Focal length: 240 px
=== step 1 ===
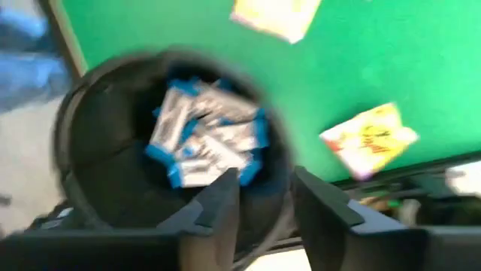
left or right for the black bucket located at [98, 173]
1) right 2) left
2) left
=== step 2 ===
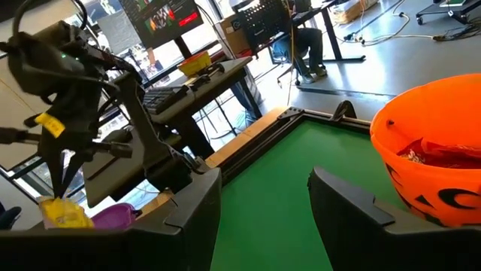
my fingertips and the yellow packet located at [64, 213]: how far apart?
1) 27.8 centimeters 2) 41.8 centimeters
2) 41.8 centimeters
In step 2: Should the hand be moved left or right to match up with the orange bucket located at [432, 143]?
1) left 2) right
2) right
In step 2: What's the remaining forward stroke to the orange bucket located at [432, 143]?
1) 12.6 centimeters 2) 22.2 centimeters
2) 22.2 centimeters
